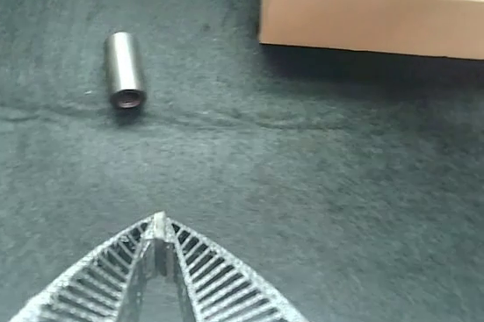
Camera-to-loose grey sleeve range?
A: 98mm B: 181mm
B
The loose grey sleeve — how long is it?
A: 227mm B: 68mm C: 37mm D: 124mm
C
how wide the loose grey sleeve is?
16mm
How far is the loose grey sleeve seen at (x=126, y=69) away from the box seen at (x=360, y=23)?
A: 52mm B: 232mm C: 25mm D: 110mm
D
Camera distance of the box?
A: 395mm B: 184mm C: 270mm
B
